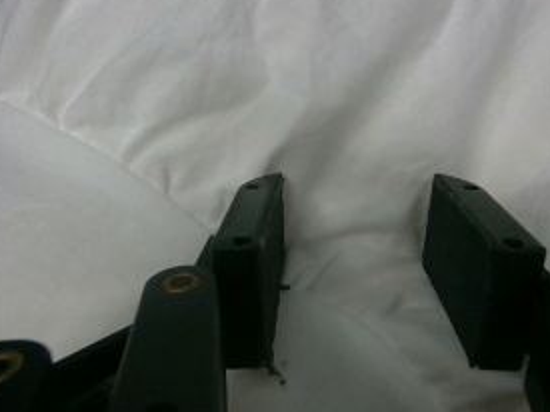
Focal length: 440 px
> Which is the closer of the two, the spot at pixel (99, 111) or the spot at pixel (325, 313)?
spot at pixel (325, 313)
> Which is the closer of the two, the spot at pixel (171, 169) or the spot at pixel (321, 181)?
spot at pixel (321, 181)
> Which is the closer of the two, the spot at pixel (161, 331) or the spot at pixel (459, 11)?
spot at pixel (161, 331)
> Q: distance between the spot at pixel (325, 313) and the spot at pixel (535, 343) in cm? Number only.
5.4
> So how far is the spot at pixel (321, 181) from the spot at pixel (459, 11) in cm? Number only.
6.2
